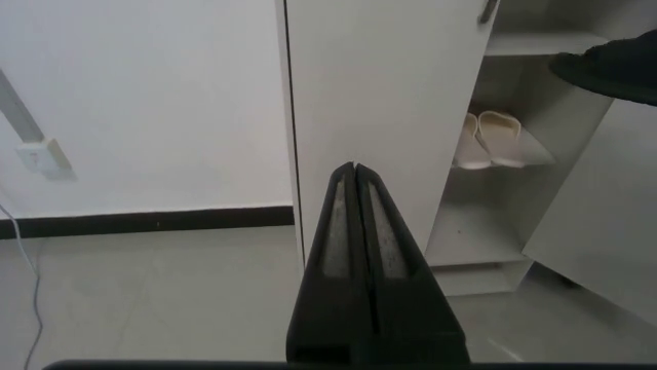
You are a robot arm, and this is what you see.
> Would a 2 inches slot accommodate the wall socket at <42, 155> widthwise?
No.
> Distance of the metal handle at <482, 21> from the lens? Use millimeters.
The depth is 435 millimeters.
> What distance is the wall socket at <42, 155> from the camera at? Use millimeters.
837 millimeters from the camera.
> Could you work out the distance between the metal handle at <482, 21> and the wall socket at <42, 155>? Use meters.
Looks like 1.003 meters.
